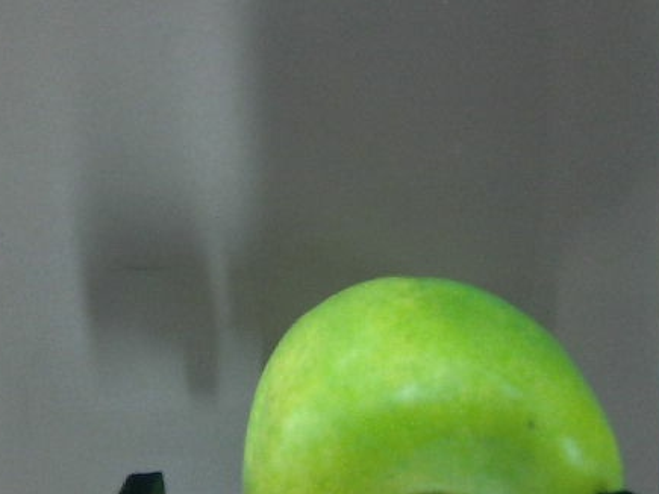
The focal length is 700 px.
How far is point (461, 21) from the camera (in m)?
0.175
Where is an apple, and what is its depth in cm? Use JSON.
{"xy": [432, 450], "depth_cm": 12.7}
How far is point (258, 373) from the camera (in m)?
0.190
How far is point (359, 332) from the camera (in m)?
0.137
